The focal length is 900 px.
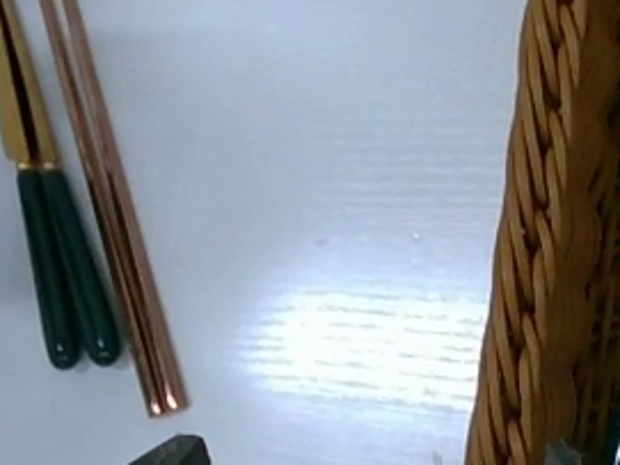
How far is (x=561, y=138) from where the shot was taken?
0.748 feet

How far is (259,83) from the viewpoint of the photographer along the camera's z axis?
34.0 cm

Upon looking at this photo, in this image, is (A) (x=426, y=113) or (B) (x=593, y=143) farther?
(A) (x=426, y=113)

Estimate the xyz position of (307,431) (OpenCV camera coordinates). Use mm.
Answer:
(-1, 69, 309)

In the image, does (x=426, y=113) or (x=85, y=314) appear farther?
(x=85, y=314)

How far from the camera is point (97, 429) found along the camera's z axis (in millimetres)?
346

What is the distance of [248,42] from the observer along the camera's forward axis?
0.346m

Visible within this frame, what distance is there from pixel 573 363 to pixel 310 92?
13.9 centimetres

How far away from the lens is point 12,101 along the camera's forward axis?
385 millimetres

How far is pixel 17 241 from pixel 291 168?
0.125 meters

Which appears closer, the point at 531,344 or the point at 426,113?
the point at 531,344

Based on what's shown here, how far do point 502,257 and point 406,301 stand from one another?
0.077m

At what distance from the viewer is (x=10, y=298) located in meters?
0.375

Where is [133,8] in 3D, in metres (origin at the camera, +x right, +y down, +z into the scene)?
(-0.067, -0.086, 0.371)

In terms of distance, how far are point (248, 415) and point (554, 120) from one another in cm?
15.5

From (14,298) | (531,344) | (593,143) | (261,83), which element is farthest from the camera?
(14,298)

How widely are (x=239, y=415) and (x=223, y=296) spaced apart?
44 millimetres

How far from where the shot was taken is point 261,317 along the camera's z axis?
1.063 feet

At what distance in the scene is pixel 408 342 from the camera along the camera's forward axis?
29.8 cm

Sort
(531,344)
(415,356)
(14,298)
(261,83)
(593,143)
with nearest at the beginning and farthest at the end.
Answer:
(531,344) < (593,143) < (415,356) < (261,83) < (14,298)

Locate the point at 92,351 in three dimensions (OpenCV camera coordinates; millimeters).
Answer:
(-81, 45, 346)

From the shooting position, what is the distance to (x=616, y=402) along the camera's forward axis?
25.0cm

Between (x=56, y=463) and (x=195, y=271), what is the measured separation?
95mm
